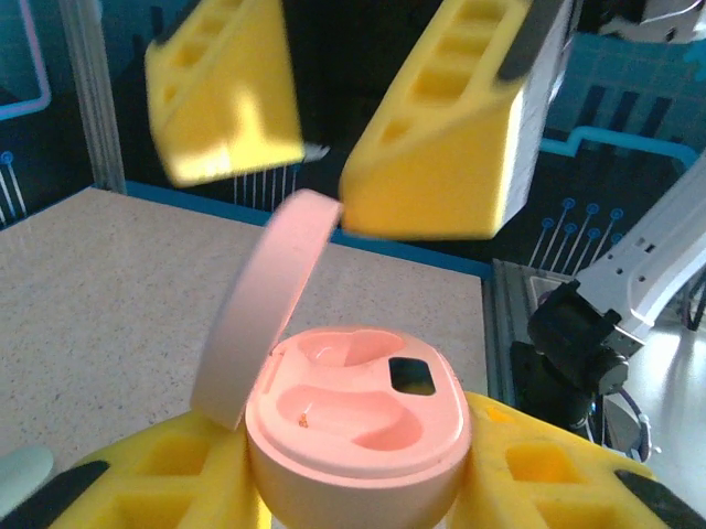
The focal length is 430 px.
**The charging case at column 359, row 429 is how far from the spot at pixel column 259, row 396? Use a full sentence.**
A straight line from the spot at pixel column 259, row 396 to the charging case at column 359, row 429 would be 1.7 centimetres long.

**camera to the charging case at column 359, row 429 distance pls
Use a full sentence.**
From the lens, the charging case at column 359, row 429 is about 6.5 centimetres away.

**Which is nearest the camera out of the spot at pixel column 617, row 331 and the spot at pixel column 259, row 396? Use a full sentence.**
Of the spot at pixel column 617, row 331 and the spot at pixel column 259, row 396, the shallower in depth is the spot at pixel column 259, row 396.

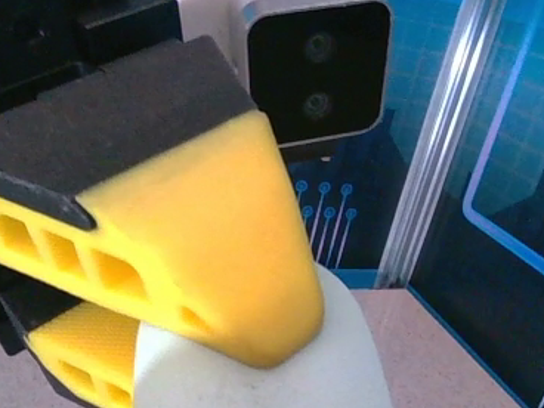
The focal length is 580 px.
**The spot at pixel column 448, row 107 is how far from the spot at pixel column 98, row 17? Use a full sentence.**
A straight line from the spot at pixel column 98, row 17 to the spot at pixel column 448, row 107 would be 77.8 centimetres long.

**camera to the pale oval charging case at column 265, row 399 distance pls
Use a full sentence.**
From the lens, the pale oval charging case at column 265, row 399 is about 8.5 centimetres away.

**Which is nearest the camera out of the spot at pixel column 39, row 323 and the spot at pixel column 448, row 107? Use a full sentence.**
Of the spot at pixel column 39, row 323 and the spot at pixel column 448, row 107, the shallower in depth is the spot at pixel column 39, row 323.

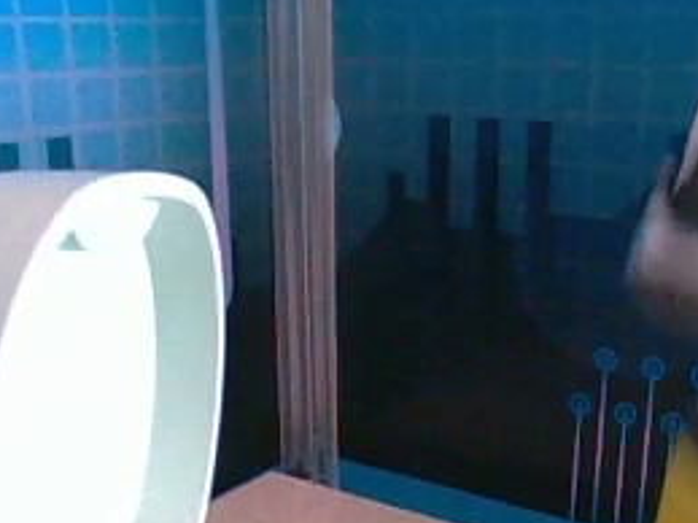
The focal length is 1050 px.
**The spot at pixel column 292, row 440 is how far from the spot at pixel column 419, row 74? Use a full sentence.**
A straight line from the spot at pixel column 419, row 74 to the spot at pixel column 292, row 440 would be 33.5 centimetres long.

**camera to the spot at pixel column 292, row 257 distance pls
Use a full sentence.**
From the lens, the spot at pixel column 292, row 257 is about 89.6 centimetres away.

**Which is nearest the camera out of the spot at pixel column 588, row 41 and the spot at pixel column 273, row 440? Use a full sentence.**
Of the spot at pixel column 588, row 41 and the spot at pixel column 273, row 440, the shallower in depth is the spot at pixel column 588, row 41.

